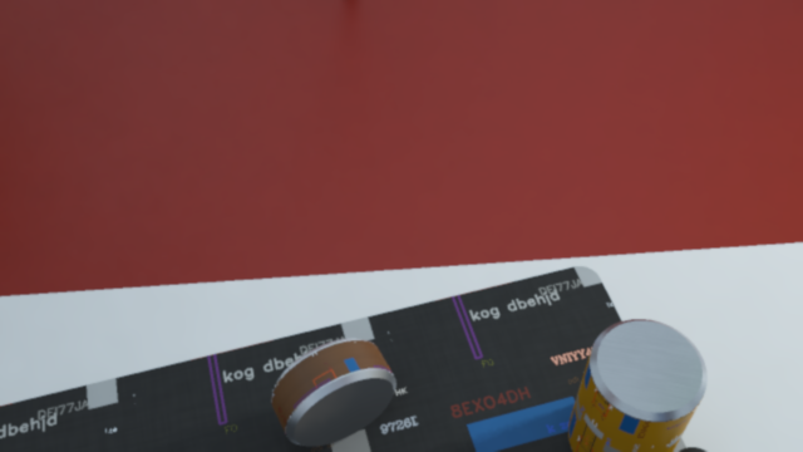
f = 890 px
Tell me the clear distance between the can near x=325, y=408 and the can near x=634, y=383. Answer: 127 mm
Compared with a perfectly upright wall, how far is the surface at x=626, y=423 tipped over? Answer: 0°
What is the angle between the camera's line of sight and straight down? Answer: 38°
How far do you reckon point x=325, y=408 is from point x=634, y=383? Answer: 204 mm
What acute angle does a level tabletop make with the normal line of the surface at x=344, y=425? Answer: 0°
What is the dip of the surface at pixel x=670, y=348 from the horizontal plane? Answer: 0°
